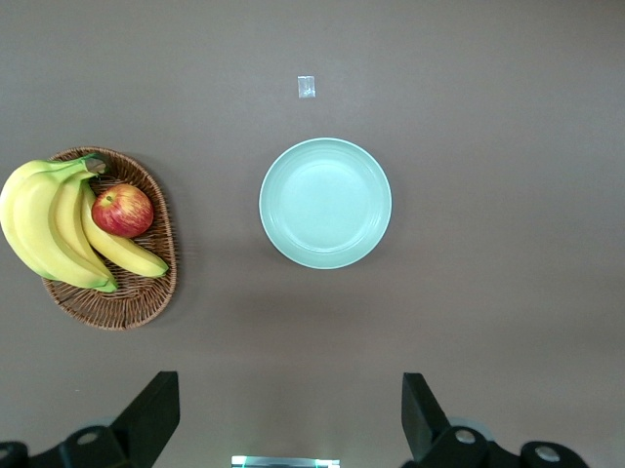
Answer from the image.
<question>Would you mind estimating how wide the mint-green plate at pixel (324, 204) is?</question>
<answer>About 19.8 centimetres, judging by the image.</answer>
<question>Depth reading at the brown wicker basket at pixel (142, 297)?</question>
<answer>Roughly 60.3 centimetres from the viewpoint.</answer>
